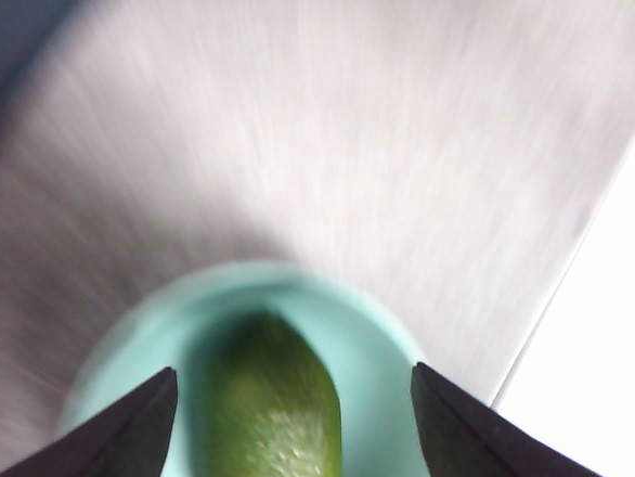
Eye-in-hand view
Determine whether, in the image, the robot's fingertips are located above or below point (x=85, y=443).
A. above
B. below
A

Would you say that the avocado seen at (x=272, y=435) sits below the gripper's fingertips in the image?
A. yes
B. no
A

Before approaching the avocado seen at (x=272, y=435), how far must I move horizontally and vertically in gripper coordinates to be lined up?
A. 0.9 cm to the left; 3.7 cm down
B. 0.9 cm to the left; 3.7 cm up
A

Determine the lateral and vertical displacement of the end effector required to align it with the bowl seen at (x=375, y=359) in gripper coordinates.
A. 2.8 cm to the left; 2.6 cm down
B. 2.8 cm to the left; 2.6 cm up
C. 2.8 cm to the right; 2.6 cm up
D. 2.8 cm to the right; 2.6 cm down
D

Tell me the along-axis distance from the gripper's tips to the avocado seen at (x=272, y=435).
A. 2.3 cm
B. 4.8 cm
A

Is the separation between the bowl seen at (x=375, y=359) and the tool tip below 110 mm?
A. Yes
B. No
A

